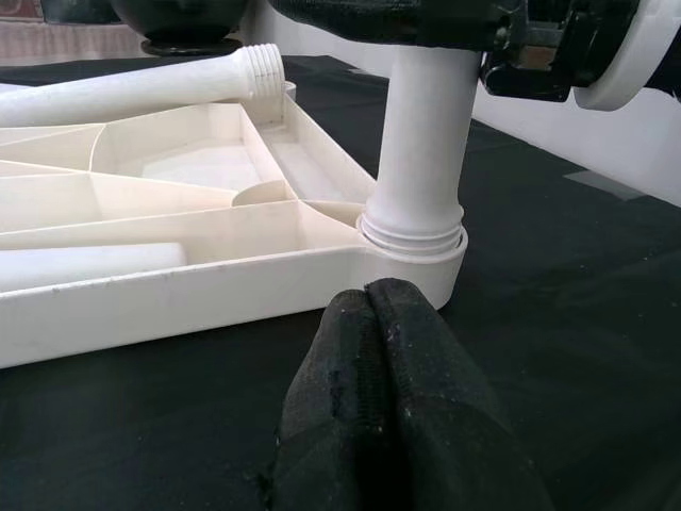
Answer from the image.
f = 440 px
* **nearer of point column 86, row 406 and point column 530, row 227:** point column 86, row 406
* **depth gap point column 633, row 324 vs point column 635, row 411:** 0.05m
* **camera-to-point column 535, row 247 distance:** 0.29m
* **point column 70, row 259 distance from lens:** 0.20m
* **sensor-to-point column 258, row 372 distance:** 0.19m
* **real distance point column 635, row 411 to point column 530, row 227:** 0.16m
